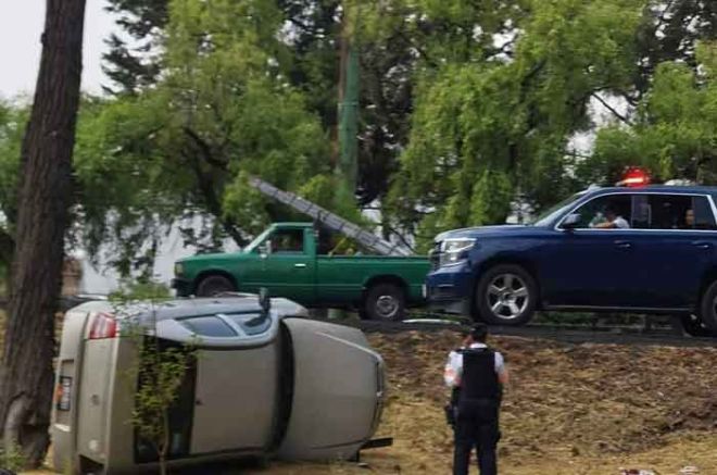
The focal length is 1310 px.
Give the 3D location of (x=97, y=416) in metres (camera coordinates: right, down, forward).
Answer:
(-2.15, 1.48, 10.82)

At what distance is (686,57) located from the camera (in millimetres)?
34031

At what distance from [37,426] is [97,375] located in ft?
6.47

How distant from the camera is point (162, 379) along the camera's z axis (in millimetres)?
10500

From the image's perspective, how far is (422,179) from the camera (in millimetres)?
25141

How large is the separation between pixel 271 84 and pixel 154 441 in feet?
63.8

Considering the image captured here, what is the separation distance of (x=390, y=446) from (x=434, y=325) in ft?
13.0

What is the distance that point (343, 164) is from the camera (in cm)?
3012

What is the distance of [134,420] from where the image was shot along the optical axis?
10594 mm

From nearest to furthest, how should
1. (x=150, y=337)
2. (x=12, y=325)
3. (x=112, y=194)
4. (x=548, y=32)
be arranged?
(x=150, y=337)
(x=12, y=325)
(x=548, y=32)
(x=112, y=194)

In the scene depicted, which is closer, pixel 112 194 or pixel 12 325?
pixel 12 325

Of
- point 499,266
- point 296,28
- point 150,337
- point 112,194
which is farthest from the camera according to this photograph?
point 296,28

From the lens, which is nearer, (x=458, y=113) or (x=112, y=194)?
(x=458, y=113)

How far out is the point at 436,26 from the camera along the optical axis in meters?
26.3

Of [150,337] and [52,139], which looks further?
[52,139]

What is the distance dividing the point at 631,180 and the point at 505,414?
162 inches

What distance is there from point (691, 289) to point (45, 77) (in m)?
8.02

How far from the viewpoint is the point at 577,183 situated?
25906mm

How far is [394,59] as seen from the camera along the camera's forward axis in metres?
30.2

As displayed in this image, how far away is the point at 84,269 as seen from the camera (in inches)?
1212

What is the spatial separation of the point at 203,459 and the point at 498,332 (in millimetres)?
5580

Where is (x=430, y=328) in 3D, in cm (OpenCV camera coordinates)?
(92, 116, 1673)

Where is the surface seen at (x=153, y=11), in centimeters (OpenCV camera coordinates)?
(-729, -804, 4678)
